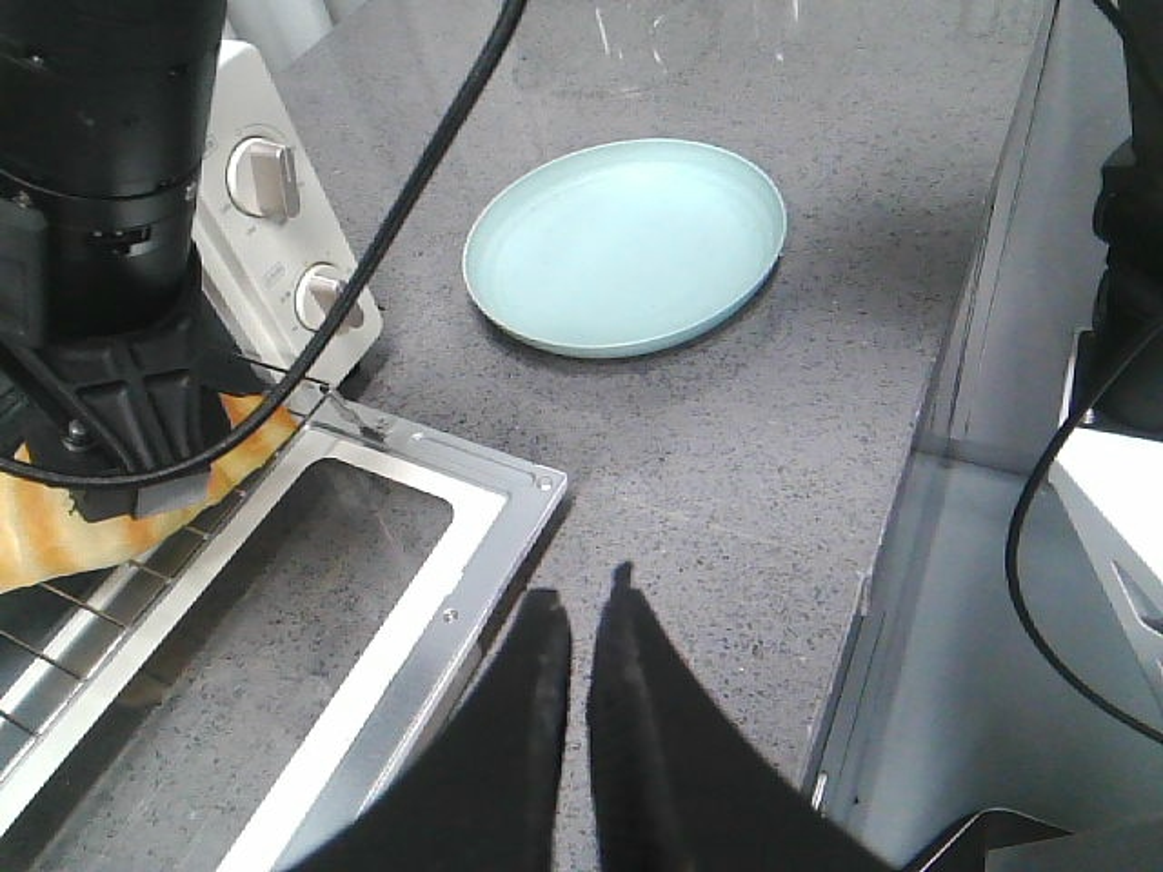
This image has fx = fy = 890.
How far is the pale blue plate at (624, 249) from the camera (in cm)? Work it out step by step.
Physical size ≈ 19.4 cm
Edges: (472, 294), (782, 201)
Apparent size = sqrt((782 - 472)^2 + (294 - 201)^2) = 324 px
Distance from the camera = focal length * physical size / apparent size = 890 * 19.4 / 324 = 53.3 cm
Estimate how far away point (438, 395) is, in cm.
51.8
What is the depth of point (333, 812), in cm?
33.4
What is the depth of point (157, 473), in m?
0.26
